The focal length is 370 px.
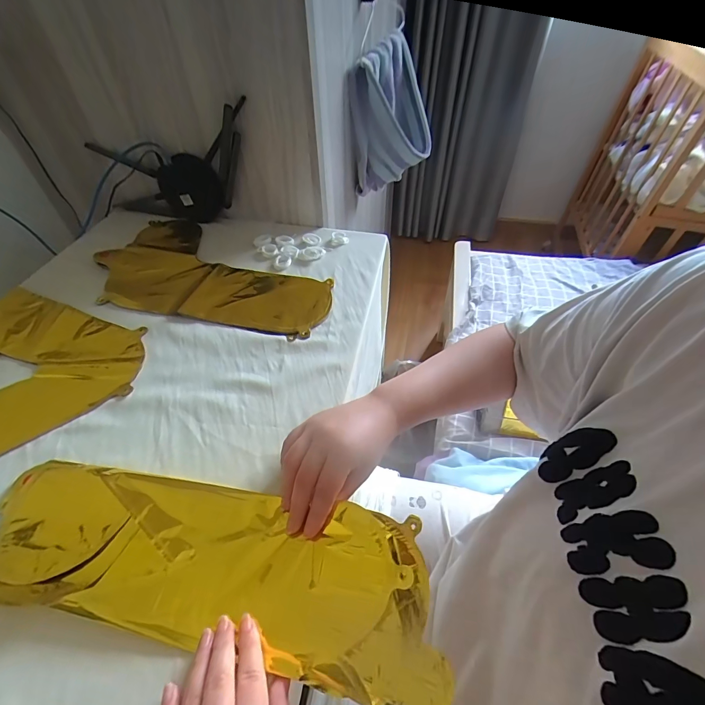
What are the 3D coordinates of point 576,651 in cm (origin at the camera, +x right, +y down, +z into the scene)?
(14.2, 18.9, 23.3)

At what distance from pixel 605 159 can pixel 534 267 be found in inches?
38.30

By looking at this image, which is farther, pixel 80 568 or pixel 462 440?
pixel 462 440

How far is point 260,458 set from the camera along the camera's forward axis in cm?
38.6

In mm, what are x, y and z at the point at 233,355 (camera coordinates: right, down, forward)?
(-157, 4, 484)

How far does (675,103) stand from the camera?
127.4 centimetres

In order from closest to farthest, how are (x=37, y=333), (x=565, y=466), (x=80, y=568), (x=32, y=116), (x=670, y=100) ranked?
(x=565, y=466)
(x=80, y=568)
(x=37, y=333)
(x=32, y=116)
(x=670, y=100)

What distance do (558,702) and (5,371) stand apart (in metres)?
0.650

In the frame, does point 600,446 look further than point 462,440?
No

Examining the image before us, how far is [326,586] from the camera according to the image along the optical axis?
29.9cm

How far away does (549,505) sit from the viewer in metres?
0.289

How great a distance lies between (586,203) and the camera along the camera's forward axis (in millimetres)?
1848

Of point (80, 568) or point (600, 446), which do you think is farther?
point (80, 568)

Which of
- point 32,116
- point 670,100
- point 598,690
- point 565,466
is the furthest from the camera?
point 670,100

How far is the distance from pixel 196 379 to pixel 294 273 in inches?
9.35

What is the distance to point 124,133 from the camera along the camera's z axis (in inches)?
25.15

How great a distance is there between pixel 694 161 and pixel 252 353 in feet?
4.894

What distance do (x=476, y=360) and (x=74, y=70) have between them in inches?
29.87

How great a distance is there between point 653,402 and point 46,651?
0.470m

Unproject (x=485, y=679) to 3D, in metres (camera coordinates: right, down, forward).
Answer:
(0.120, 0.295, 0.331)

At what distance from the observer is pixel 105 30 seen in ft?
1.752

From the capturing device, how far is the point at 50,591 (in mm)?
301

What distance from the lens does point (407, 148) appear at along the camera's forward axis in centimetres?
84.7
